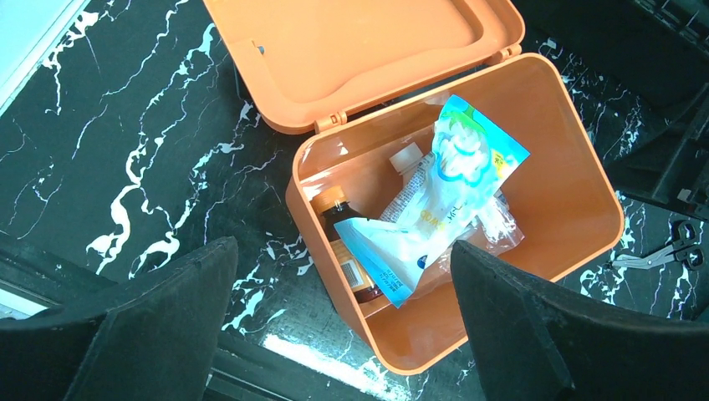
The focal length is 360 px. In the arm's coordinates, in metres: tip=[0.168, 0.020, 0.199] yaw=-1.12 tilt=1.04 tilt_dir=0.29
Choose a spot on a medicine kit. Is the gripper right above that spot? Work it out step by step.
Medicine kit: at (568, 200)
Going straight down, the gripper lands at: (292, 250)
Error right in the picture ≈ 0.220 m
Error up in the picture ≈ 0.041 m
Picture right, in the arm's axes = (cos(yaw), sin(yaw)) = (cos(-1.12), sin(-1.12)) = (0.436, -0.900)
Picture up, in the arm's axes = (-sin(yaw), cos(yaw)) = (0.900, 0.436)
Move = error right * picture right + error up * picture up = 0.220 * (0.436, -0.900) + 0.041 * (0.900, 0.436) = (0.133, -0.180) m
Goal = tip + move = (0.168, 0.020) + (0.133, -0.180) = (0.301, -0.160) m
Length of the move = sqrt(0.133^2 + (-0.180)^2) = 0.224 m
Lined up (within 0.02 m)? 0.224 >= 0.02, so no
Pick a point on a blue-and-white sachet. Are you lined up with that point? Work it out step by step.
Blue-and-white sachet: at (451, 192)
Going straight down, the gripper lands at: (292, 250)
Error right in the picture ≈ 0.106 m
Error up in the picture ≈ 0.042 m
Picture right, in the arm's axes = (cos(yaw), sin(yaw)) = (cos(-1.12), sin(-1.12)) = (0.436, -0.900)
Picture up, in the arm's axes = (-sin(yaw), cos(yaw)) = (0.900, 0.436)
Move = error right * picture right + error up * picture up = 0.106 * (0.436, -0.900) + 0.042 * (0.900, 0.436) = (0.084, -0.077) m
Goal = tip + move = (0.168, 0.020) + (0.084, -0.077) = (0.252, -0.057) m
Length of the move = sqrt(0.084^2 + (-0.077)^2) = 0.114 m
Lined up (within 0.02 m)? 0.114 >= 0.02, so no
